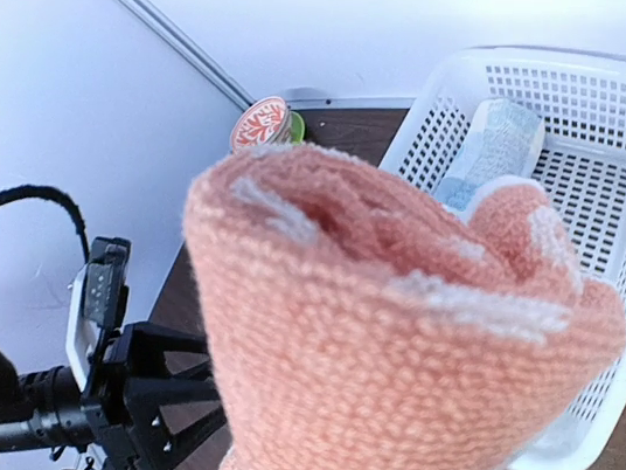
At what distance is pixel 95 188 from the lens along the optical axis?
61.2 centimetres

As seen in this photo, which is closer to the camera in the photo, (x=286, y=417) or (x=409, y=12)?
(x=286, y=417)

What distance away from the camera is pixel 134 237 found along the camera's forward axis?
680 millimetres

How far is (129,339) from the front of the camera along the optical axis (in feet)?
0.810

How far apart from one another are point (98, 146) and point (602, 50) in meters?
0.728

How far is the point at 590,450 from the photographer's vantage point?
18.0cm

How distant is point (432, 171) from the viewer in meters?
0.390

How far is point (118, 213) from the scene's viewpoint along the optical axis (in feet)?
2.133

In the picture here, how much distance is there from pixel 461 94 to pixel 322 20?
0.219 meters

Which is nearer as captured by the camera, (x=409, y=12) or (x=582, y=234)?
(x=582, y=234)

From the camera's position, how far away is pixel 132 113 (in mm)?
637

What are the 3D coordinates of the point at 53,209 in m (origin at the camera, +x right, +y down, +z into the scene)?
(-0.432, -0.042, 0.562)

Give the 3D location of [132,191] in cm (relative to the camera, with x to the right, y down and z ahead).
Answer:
(-32.6, -7.9, 66.4)

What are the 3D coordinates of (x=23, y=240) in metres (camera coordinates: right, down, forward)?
(-0.474, 0.008, 0.531)

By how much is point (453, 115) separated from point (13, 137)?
0.631m

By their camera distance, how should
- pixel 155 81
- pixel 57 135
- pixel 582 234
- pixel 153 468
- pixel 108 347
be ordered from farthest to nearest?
pixel 155 81
pixel 57 135
pixel 582 234
pixel 108 347
pixel 153 468

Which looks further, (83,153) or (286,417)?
(83,153)

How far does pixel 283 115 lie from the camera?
1.899ft

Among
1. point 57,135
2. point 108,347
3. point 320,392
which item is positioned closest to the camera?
point 320,392

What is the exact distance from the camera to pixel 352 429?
0.186 ft

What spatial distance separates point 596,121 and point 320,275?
394mm

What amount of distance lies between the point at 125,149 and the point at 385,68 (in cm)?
45.8

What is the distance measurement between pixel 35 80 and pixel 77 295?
51.2cm
